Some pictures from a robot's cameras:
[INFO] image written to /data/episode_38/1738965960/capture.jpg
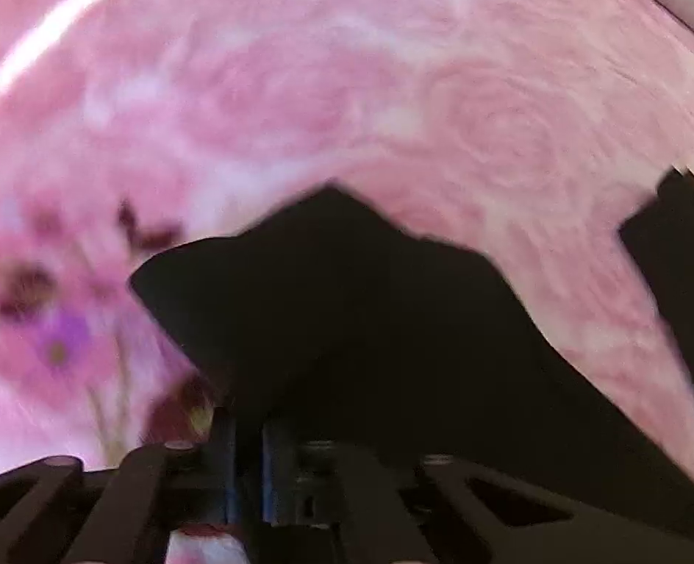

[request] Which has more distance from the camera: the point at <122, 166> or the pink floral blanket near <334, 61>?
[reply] pink floral blanket near <334, 61>
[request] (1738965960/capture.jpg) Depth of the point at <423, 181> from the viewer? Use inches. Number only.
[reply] 10.5
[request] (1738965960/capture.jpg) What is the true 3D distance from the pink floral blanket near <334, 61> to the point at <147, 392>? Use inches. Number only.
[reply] 8.5
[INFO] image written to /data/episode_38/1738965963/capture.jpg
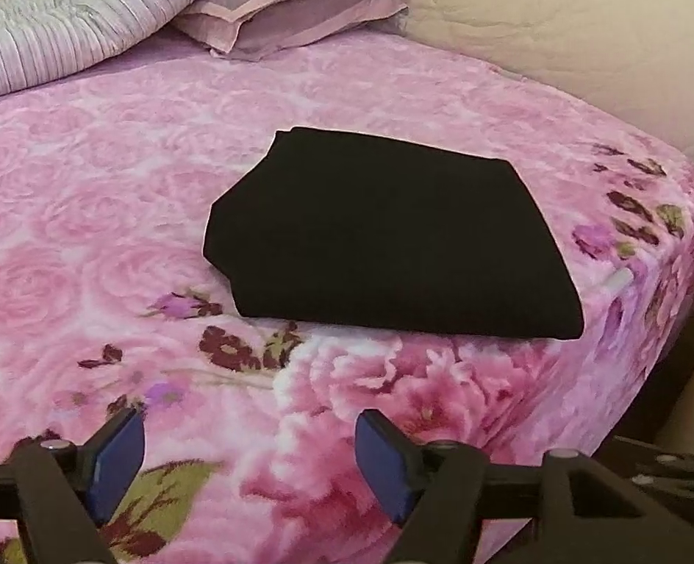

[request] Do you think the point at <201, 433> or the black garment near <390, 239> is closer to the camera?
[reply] point at <201, 433>
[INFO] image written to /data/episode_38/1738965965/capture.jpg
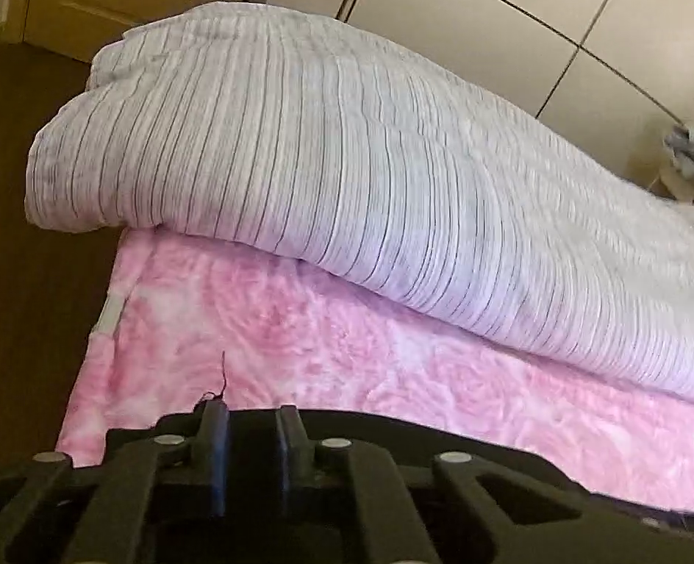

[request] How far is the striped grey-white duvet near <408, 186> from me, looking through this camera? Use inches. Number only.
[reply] 23.8
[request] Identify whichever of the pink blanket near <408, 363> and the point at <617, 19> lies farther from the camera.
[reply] point at <617, 19>
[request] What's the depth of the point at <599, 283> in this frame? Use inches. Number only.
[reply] 26.4
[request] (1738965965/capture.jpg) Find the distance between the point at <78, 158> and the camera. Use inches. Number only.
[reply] 19.4
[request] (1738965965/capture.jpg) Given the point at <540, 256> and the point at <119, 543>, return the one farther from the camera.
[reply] point at <540, 256>
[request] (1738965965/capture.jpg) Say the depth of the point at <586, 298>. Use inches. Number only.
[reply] 25.4
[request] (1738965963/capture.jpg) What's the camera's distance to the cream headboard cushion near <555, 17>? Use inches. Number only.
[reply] 33.9
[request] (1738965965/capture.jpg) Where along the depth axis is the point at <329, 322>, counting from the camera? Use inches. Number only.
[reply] 22.4
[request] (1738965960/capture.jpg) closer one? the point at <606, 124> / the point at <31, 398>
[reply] point at <31, 398>
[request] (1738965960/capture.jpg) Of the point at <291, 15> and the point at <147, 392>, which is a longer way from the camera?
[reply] point at <291, 15>
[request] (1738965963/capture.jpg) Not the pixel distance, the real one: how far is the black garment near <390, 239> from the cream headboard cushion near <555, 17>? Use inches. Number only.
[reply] 29.0
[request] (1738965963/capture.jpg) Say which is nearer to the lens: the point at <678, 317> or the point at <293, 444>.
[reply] point at <293, 444>
